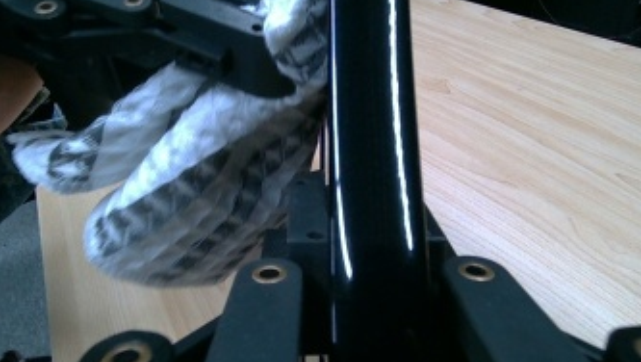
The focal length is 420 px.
Is the surface at (70, 289) less than 140 mm away from where the picture was taken? (Y/N)
N
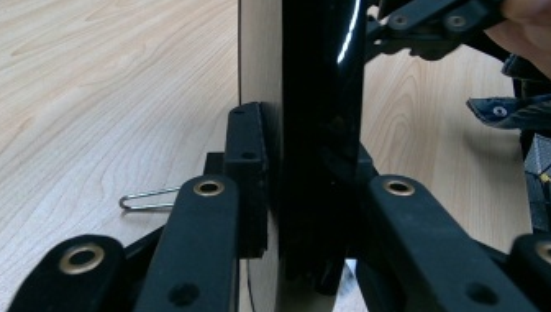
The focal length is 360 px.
Is the surface at (491, 191) less than 100 mm away from where the picture was taken? (Y/N)
N
